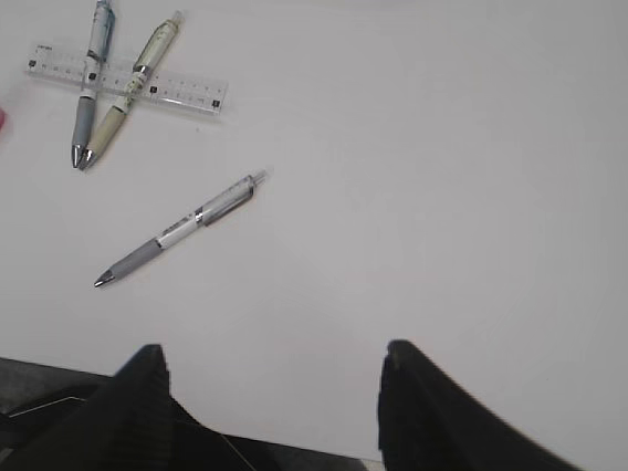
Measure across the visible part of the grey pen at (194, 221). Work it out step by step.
True span ~ 14.7 cm
Opposite edges: (97, 286), (265, 176)
Apparent span = sqrt((265 - 97)**2 + (286 - 176)**2) = 201 px
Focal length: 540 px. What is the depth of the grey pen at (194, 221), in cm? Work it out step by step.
Distance = focal length * true span / apparent span = 540 * 14.7 / 201 = 39.5 cm
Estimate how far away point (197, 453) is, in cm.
103.5
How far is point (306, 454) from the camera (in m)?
1.149
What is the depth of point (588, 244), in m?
0.386
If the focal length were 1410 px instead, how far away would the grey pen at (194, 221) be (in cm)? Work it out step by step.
Distance = focal length * true span / apparent span = 1410 * 14.7 / 201 = 103.1 cm
